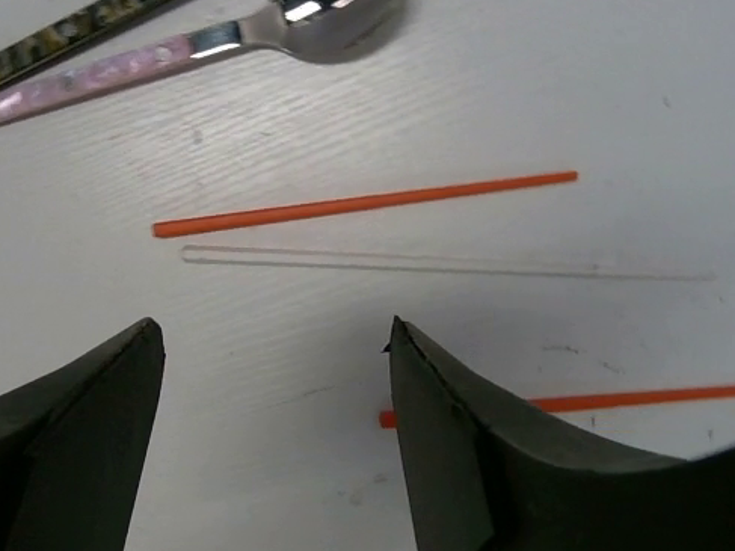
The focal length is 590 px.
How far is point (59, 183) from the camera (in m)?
0.276
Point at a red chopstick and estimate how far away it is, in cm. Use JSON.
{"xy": [361, 203], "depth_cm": 26.3}
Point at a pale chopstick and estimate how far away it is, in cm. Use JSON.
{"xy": [421, 260], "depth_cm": 26.4}
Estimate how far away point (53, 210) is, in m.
0.278
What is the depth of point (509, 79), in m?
0.252
